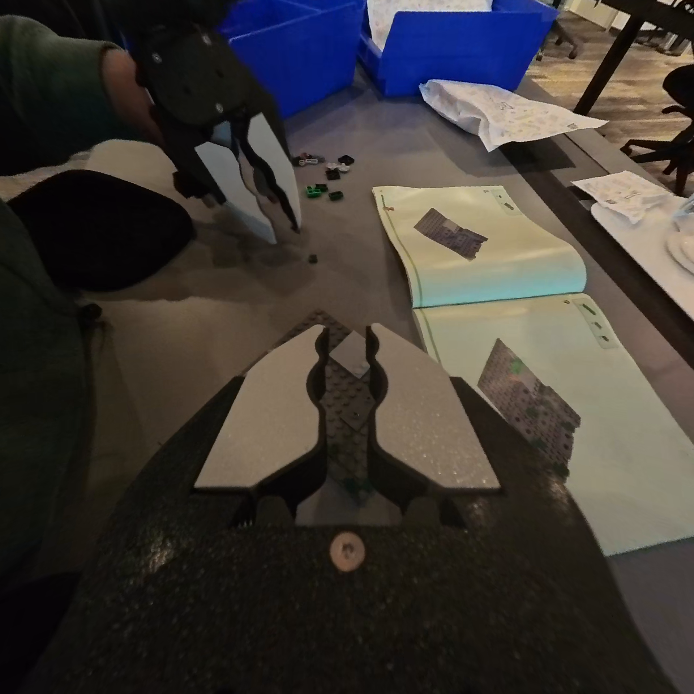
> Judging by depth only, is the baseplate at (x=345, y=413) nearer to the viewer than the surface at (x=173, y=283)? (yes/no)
yes
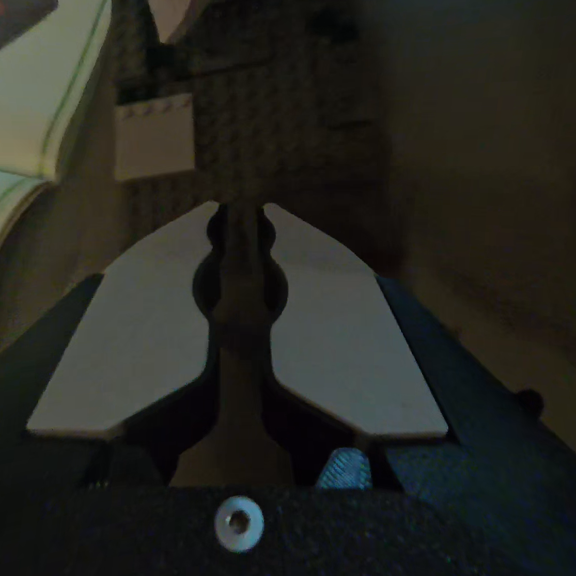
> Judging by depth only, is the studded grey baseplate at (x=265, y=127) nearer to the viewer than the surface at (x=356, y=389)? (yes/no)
no
